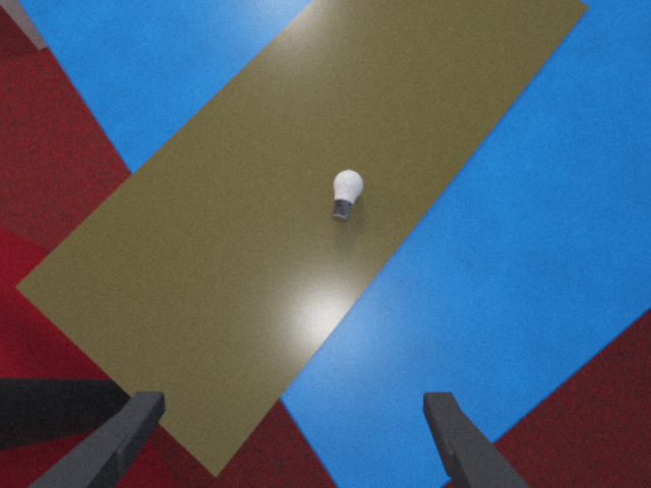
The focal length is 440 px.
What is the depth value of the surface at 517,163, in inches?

Around 17.2 inches.

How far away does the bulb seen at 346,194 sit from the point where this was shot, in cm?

Around 39.8 centimetres.

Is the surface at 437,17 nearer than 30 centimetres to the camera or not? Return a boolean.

False

